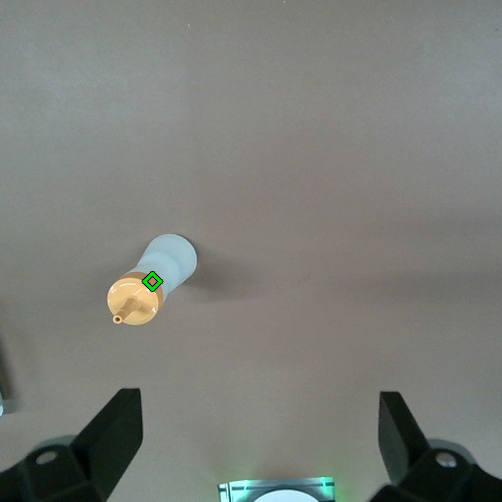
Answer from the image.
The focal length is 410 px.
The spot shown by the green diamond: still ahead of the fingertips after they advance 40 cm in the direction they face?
no
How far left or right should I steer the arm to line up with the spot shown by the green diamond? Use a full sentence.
The left/right gap between the gripper fingers and the spot shown by the green diamond measures 12.8 cm left.
